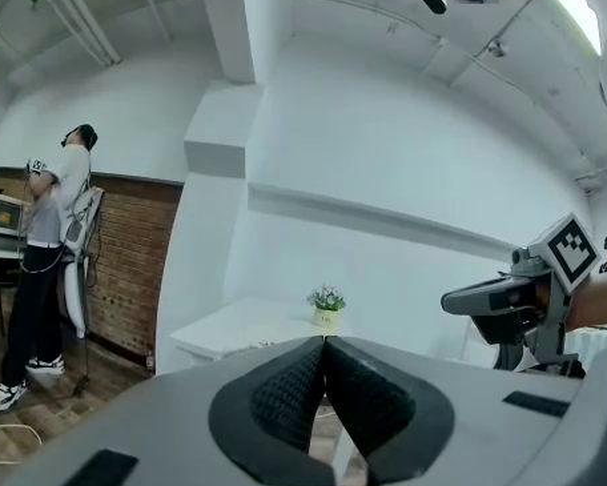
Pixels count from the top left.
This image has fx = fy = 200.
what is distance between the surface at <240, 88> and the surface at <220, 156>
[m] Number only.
0.53
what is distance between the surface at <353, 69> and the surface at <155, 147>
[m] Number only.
1.84
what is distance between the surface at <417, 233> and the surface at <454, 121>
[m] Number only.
1.28
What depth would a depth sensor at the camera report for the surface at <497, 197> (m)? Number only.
1.45
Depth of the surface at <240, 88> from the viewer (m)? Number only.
1.17
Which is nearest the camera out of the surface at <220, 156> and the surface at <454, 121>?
surface at <220, 156>
